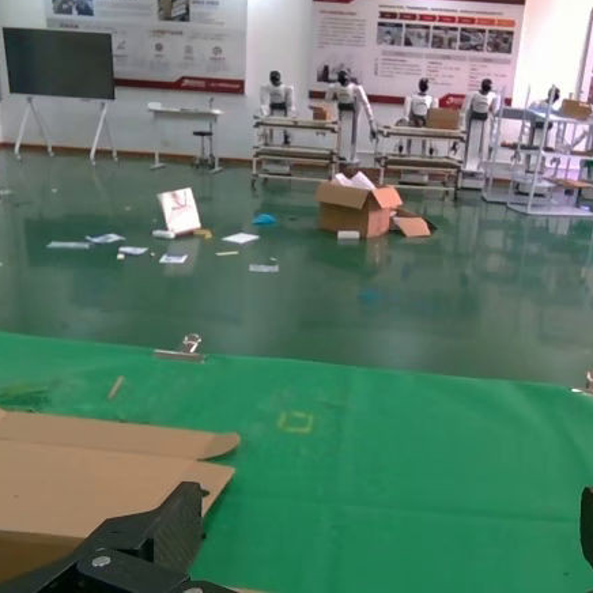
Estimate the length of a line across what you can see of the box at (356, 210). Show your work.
Real size ≈ 59.5 cm
Edges: (320, 207), (390, 213)
Apparent size = sqrt((390 - 320)^2 + (213 - 207)^2) = 70 px
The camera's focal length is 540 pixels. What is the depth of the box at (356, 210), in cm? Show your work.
Depth = focal length * real size / apparent size = 540 * 59.5 / 70 = 459.0 cm
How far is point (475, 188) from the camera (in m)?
7.04
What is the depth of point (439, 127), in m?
6.55
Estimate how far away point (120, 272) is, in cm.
328.5
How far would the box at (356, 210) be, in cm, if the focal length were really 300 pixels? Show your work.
Depth = focal length * real size / apparent size = 300 * 59.5 / 70 = 255.0 cm
